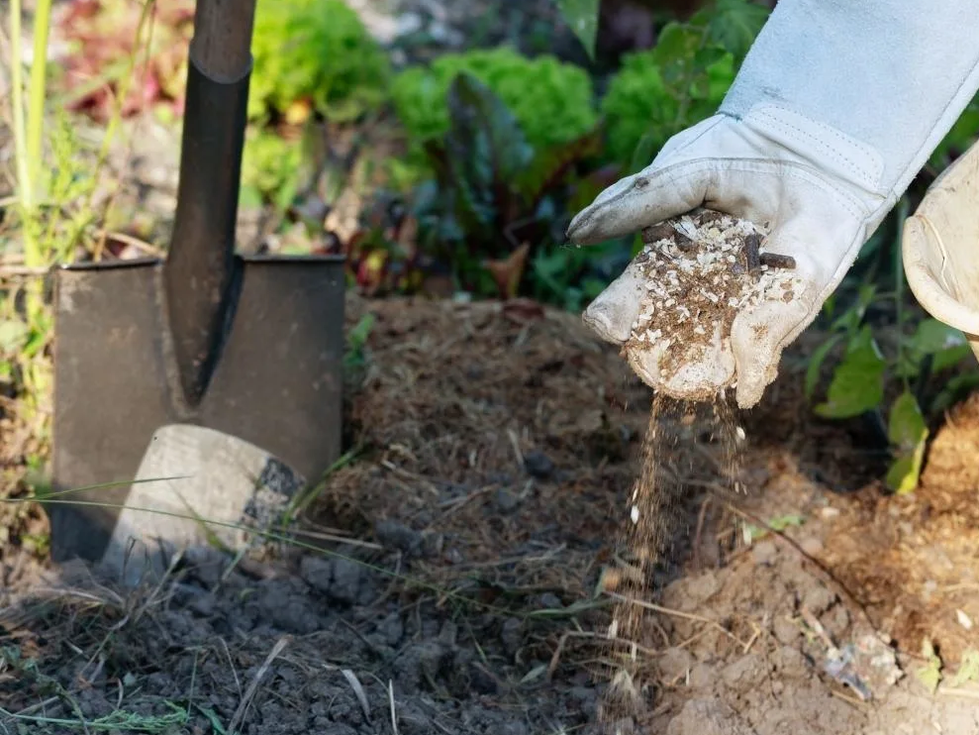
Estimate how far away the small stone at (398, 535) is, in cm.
237.1
